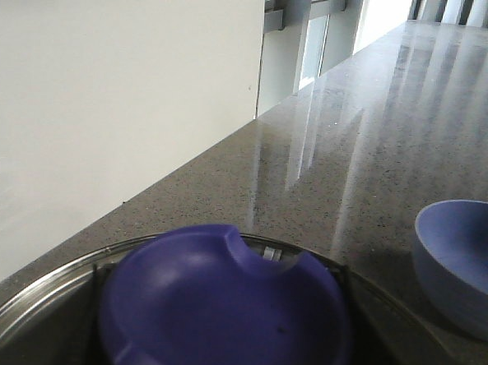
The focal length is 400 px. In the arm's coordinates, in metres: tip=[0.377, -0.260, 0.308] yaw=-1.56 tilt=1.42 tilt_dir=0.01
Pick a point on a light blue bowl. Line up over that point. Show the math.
Light blue bowl: at (450, 242)
Spot straight below the gripper: (223, 296)
Gap right in the picture ≈ 0.218 m
Gap up in the picture ≈ 0.225 m
Picture right, in the arm's axes = (cos(yaw), sin(yaw)) = (cos(-1.56), sin(-1.56)) = (0.011, -1.000)
Picture up, in the arm's axes = (-sin(yaw), cos(yaw)) = (1.000, 0.011)
Move = gap right × picture right + gap up × picture up = 0.218 × (0.011, -1.000) + 0.225 × (1.000, 0.011) = (0.227, -0.216) m
Target = tip + move = (0.377, -0.260) + (0.227, -0.216) = (0.604, -0.476) m
Distance to move = √(0.227² + (-0.216)²) = 0.313 m
Already lined up (within 0.02 m)? 0.313 ≥ 0.02, so no
